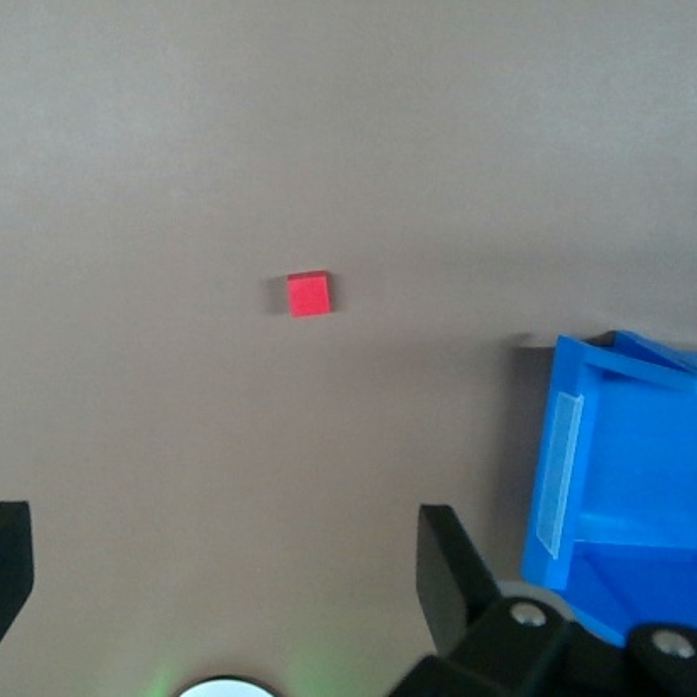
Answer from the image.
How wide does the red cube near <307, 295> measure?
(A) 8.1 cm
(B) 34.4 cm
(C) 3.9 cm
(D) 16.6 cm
C
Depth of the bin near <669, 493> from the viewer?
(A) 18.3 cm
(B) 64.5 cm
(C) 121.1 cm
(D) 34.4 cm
B
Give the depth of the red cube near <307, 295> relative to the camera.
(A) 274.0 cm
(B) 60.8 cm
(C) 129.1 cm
B
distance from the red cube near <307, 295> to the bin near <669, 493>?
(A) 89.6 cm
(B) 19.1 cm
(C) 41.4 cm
C
